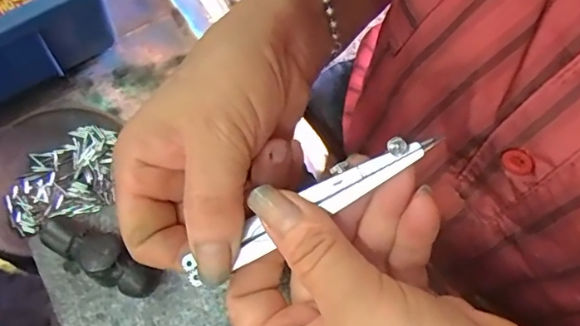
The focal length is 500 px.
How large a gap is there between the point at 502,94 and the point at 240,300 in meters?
0.137

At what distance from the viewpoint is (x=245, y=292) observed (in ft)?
0.637

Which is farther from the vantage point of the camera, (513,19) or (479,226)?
(479,226)

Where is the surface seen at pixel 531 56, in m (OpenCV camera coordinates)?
(0.092, -0.041, 0.190)

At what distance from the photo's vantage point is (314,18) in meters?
0.242

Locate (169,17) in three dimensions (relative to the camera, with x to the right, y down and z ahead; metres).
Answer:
(-0.103, -0.124, 0.425)

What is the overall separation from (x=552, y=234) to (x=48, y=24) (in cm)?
32.9

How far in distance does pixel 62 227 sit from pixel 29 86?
0.591ft

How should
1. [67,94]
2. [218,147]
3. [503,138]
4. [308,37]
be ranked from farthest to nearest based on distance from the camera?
[67,94]
[308,37]
[503,138]
[218,147]

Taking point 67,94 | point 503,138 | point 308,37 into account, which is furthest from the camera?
point 67,94

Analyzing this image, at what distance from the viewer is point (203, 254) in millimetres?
185

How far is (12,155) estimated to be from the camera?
0.348 meters

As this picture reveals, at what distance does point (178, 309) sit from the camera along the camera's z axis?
247 millimetres

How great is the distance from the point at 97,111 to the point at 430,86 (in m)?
0.249

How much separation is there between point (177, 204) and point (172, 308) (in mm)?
63

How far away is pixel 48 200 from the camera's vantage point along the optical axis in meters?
0.334

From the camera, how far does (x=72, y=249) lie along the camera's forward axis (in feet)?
0.804

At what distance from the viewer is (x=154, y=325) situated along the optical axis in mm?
243

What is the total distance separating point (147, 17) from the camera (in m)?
0.428

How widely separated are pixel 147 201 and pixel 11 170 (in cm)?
19.7

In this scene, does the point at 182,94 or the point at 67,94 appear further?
the point at 67,94

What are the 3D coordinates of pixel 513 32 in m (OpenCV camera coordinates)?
(0.091, -0.053, 0.202)

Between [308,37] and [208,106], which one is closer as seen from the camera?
[208,106]
